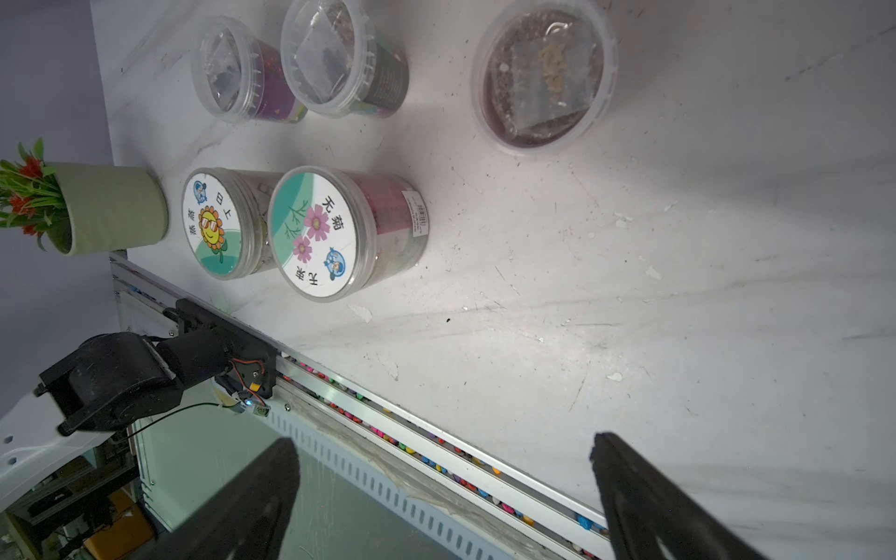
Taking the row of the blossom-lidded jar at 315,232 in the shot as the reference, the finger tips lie below it.
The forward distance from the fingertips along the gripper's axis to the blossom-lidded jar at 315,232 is 12.8 cm.
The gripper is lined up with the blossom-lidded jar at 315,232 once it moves 8.3 cm left and 2.0 cm up.
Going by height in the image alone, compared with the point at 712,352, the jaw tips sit lower.
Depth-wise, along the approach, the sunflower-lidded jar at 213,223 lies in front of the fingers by 17.5 cm.
